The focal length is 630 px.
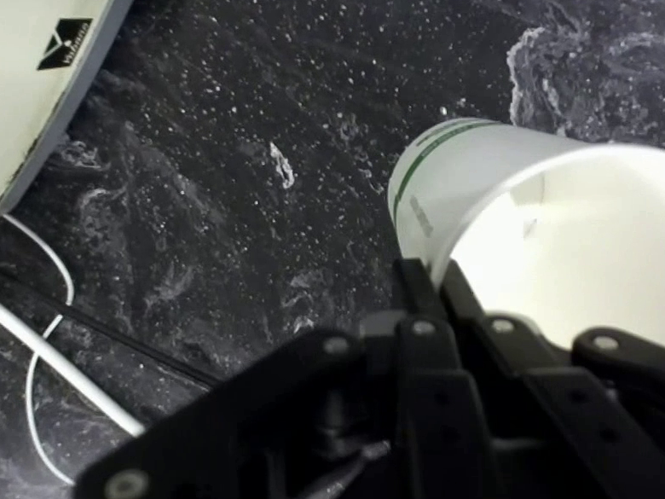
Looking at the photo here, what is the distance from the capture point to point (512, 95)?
0.910 ft

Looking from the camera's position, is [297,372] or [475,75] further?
[475,75]

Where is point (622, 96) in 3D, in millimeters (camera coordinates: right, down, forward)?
(124, -66, 272)

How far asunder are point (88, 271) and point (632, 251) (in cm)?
27.3

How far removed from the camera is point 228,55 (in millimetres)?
288

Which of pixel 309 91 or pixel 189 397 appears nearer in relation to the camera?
pixel 309 91

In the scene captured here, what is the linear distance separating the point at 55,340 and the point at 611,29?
33.5cm

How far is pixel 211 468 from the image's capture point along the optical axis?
0.090 metres

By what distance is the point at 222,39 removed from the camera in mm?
285

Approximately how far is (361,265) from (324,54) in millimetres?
106

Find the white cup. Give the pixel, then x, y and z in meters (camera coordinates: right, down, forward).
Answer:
(596, 240), at (0.088, -0.003, 0.212)

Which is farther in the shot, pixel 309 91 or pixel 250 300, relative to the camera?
pixel 250 300

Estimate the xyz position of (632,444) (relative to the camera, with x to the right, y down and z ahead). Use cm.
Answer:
(4.1, 2.7, 8.9)

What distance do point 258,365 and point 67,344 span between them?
296mm

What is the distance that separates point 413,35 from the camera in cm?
27.4

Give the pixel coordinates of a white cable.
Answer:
[31, 341]

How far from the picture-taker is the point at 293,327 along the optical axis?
0.340 metres

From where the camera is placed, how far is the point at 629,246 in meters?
0.200

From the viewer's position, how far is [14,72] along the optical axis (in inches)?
9.31
